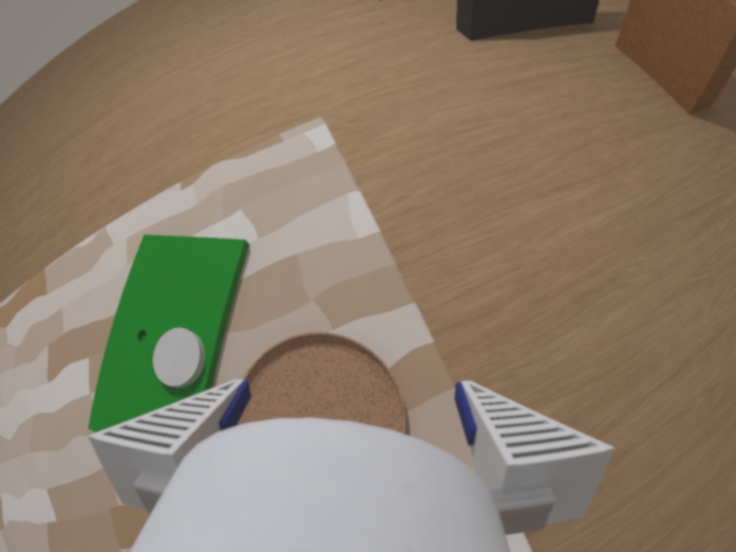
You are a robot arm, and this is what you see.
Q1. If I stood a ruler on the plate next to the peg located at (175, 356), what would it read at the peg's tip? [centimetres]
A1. 1cm

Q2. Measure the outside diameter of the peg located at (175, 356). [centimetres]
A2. 5cm

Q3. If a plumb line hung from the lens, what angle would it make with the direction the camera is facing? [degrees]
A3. 25 deg

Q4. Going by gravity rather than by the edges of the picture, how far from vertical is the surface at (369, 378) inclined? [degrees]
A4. 90 deg

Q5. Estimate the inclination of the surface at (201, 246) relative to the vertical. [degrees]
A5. 90 deg

